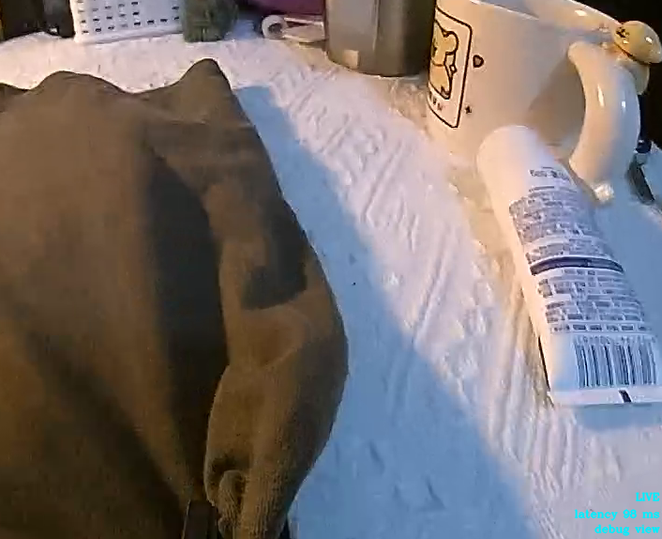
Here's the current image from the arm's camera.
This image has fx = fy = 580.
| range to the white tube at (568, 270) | 18.0 cm |
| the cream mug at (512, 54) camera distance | 23.7 cm |
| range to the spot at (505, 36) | 23.3 cm |
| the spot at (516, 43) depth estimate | 23.3 cm |
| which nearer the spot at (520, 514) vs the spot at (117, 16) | The spot at (520, 514) |
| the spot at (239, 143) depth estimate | 23.1 cm |
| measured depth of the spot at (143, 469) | 12.1 cm |
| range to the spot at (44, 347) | 14.6 cm |
